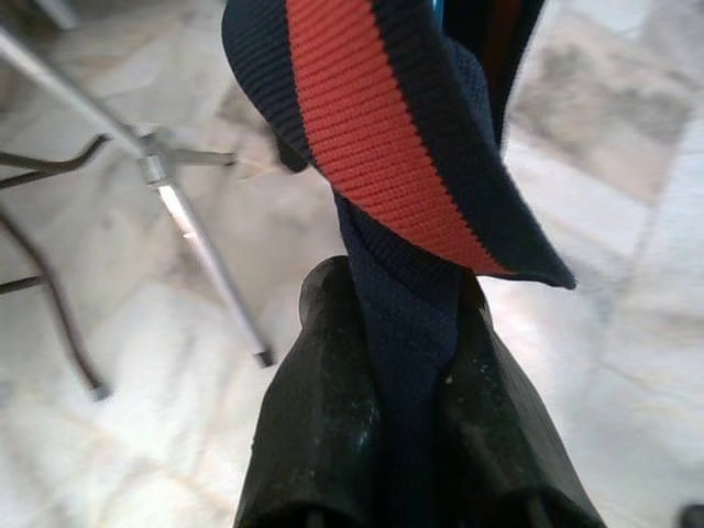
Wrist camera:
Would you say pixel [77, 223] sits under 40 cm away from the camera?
no
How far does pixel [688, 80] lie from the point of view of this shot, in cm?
Looks like 83.6 cm.
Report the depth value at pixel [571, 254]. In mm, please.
752 mm.
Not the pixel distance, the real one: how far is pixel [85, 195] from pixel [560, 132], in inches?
About 38.5 in apart.
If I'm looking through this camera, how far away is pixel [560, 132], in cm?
Roughly 83.9 cm from the viewpoint.
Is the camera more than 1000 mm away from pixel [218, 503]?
no
